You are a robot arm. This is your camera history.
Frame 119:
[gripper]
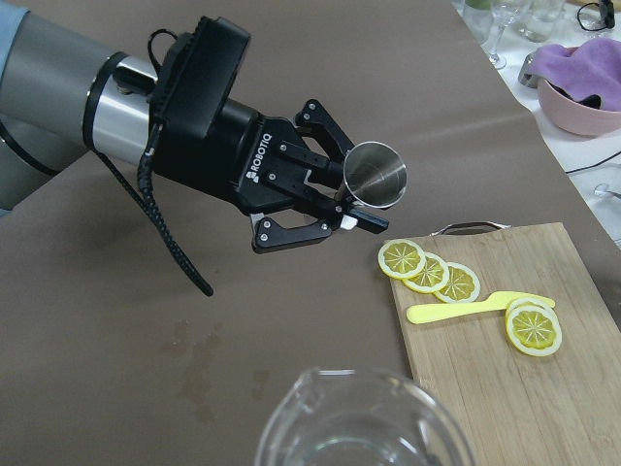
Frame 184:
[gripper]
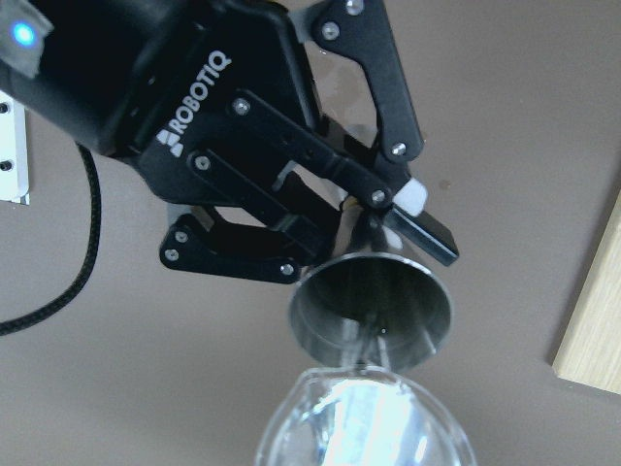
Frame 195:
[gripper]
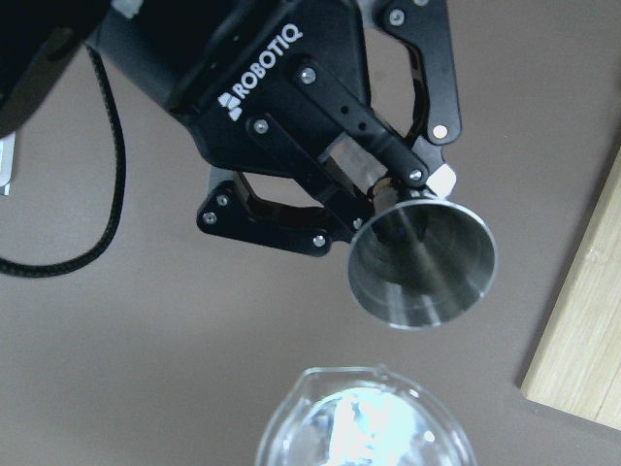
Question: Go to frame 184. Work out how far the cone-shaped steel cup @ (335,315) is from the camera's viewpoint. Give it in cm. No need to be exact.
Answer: Depth: 16 cm.

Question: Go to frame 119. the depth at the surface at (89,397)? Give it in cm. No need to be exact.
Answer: Somewhere near 48 cm.

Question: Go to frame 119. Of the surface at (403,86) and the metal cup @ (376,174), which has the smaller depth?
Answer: the metal cup @ (376,174)

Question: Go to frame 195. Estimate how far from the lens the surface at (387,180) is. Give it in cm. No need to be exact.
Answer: Around 20 cm.

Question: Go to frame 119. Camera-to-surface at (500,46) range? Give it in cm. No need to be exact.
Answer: Roughly 104 cm from the viewpoint.

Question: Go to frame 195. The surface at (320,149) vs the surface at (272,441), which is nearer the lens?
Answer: The surface at (320,149).

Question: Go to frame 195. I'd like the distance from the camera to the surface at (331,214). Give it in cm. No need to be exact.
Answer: Roughly 20 cm from the viewpoint.

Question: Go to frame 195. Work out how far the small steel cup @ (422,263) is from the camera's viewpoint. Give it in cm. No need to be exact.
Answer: I'd estimate 18 cm.

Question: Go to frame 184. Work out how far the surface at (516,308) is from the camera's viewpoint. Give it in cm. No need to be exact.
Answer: Looks like 40 cm.

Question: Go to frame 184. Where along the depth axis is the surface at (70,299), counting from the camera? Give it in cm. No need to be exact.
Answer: The camera is 21 cm from the surface at (70,299).

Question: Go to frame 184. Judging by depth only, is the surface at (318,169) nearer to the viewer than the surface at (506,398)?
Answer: yep

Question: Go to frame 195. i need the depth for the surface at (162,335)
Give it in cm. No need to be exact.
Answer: Maybe 47 cm.

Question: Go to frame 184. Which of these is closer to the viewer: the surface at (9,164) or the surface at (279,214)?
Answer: The nearer one is the surface at (279,214).

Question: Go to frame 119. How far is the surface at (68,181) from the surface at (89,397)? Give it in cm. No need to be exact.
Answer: Somewhere around 34 cm.

